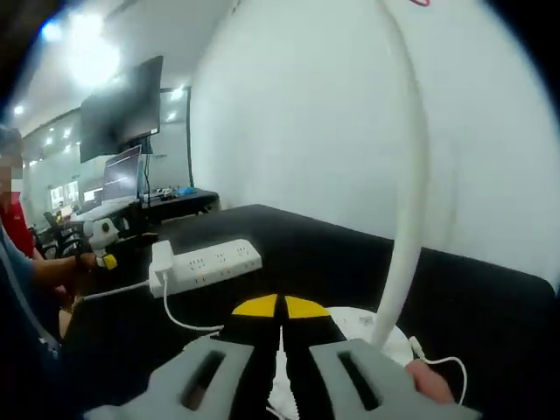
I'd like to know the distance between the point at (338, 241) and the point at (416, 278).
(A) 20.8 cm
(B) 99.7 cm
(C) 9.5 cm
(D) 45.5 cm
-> (A) 20.8 cm
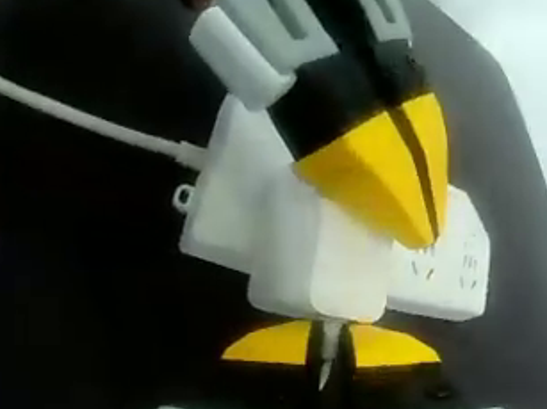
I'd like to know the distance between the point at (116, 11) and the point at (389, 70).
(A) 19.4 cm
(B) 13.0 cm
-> (A) 19.4 cm
